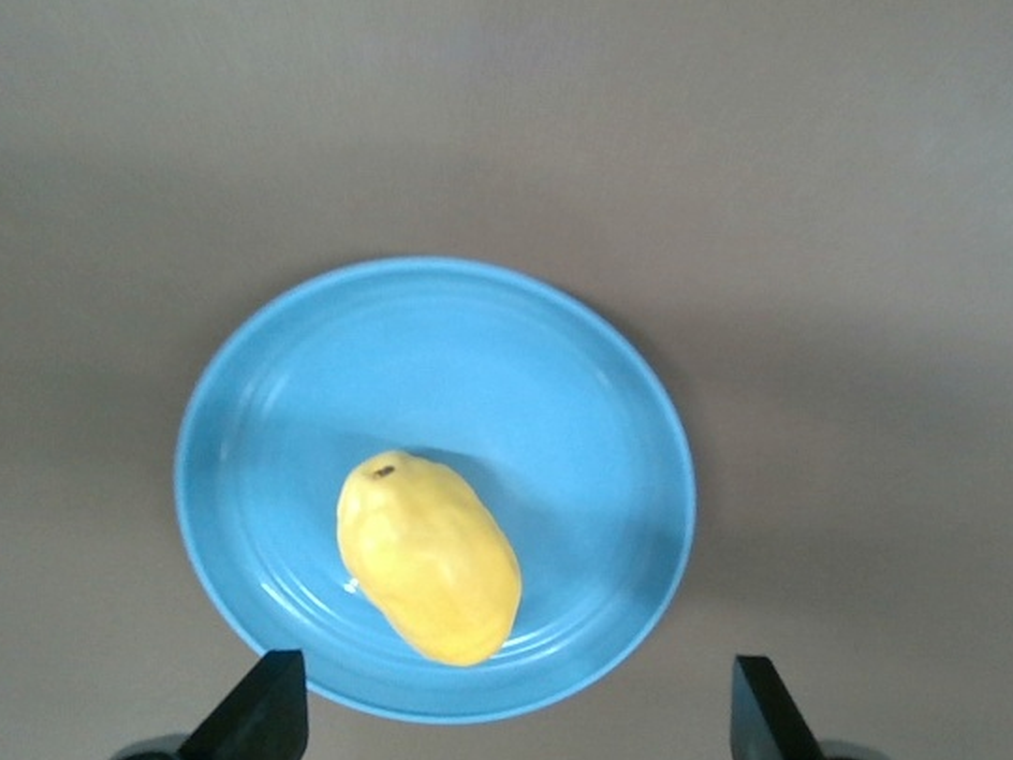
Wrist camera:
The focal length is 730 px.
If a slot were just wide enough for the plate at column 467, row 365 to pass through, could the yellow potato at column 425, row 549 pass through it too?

Yes.

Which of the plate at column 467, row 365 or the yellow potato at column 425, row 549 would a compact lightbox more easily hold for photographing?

The yellow potato.

